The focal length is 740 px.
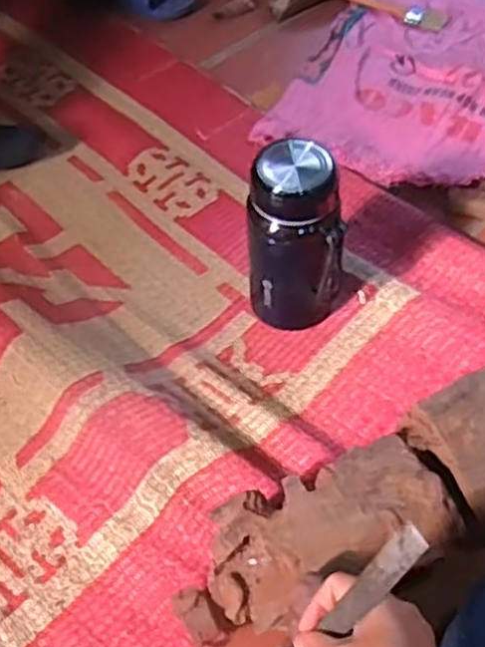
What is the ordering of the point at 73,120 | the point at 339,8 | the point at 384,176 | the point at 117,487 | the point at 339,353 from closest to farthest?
the point at 117,487
the point at 339,353
the point at 384,176
the point at 73,120
the point at 339,8

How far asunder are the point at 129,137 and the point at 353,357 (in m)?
0.474

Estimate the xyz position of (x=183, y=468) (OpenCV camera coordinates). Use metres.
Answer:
(-0.060, 0.147, 0.742)

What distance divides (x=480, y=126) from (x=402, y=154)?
0.122m

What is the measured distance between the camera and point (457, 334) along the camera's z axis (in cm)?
83.6

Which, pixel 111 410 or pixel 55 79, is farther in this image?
pixel 55 79

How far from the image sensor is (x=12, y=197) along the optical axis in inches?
39.94

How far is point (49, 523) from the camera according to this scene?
0.735m

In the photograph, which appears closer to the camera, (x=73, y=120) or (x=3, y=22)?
(x=73, y=120)

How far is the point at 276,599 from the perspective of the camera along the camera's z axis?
1.996 ft

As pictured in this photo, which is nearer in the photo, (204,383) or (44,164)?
(204,383)

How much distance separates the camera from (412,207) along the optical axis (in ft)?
3.141

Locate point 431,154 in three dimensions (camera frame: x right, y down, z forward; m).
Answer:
(0.254, -0.226, 1.004)

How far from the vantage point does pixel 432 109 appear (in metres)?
1.062

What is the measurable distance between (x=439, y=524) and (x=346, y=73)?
28.90 inches

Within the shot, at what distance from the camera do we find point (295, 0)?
3.983 ft

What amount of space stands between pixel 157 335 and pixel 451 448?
36.1 cm

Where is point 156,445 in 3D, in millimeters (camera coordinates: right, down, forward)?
(-88, 125, 755)

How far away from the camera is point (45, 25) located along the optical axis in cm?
122.8

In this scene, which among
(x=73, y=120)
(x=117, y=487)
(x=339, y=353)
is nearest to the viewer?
(x=117, y=487)

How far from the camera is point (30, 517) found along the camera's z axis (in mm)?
742

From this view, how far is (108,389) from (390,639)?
16.64 inches

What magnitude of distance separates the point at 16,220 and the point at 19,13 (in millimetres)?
466
